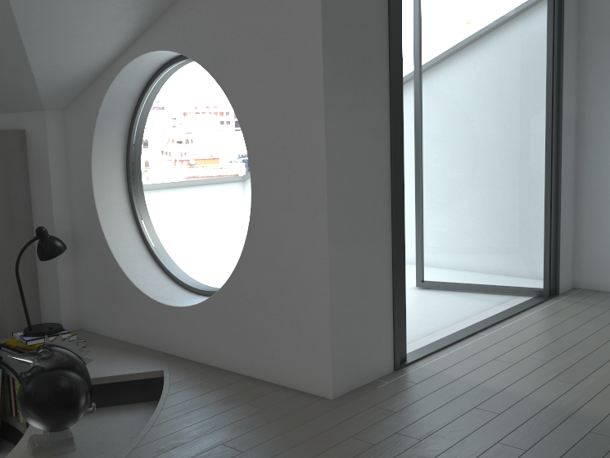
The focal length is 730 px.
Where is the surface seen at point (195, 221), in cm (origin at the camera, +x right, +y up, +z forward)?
(-343, 23, 2291)

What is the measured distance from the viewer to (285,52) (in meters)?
3.46

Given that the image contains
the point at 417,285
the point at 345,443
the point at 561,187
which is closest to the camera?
the point at 345,443

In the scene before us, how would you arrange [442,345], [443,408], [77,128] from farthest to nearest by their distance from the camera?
[77,128]
[442,345]
[443,408]

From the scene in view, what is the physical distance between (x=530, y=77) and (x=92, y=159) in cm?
2383

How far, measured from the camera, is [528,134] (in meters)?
26.2

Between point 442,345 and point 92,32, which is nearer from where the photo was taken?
point 92,32

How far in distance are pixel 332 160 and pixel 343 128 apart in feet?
0.56

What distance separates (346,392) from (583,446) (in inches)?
46.0

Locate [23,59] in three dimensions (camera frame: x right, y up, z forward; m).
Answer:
(-1.55, 0.93, 4.05)

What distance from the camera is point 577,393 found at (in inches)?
137

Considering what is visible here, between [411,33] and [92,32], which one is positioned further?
[411,33]

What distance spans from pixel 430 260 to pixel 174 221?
9.85 metres

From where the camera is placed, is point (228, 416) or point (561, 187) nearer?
point (228, 416)

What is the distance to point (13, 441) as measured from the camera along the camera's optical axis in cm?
484

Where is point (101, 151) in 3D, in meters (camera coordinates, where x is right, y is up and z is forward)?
(-1.31, 0.49, 4.72)

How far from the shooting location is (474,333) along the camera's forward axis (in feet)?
14.9

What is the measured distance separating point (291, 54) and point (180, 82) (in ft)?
96.9

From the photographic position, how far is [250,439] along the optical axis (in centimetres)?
311

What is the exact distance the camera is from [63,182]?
486cm

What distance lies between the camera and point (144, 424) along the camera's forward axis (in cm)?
376

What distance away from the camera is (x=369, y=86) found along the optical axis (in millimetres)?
3589

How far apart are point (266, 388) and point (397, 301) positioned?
32.6 inches
